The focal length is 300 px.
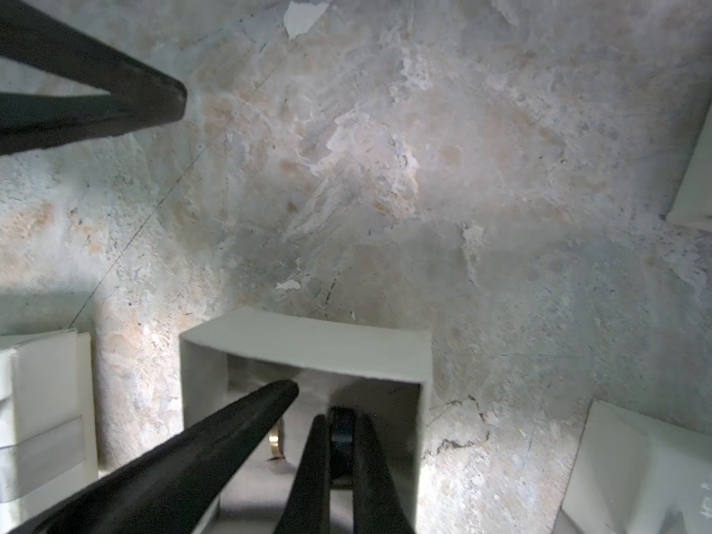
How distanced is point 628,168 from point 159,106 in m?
0.169

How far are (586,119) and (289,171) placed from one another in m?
0.122

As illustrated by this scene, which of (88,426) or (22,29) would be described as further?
(88,426)

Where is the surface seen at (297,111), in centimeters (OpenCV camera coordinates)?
(-2.6, -6.5, 13.3)

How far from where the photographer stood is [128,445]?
0.143m

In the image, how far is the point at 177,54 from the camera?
137 mm

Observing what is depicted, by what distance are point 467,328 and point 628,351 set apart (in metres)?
0.060

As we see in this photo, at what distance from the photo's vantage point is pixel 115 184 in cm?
14.2

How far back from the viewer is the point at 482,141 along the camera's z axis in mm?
126

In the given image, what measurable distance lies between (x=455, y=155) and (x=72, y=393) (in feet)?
0.639

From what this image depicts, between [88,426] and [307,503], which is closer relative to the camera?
[307,503]

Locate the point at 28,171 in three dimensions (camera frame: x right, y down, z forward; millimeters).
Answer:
(-172, -47, 146)

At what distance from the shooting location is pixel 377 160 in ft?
0.427

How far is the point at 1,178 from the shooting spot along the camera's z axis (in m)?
0.148

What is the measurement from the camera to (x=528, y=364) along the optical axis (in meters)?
0.127

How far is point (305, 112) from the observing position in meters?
0.132

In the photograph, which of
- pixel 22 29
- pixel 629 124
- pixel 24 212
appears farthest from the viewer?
pixel 24 212
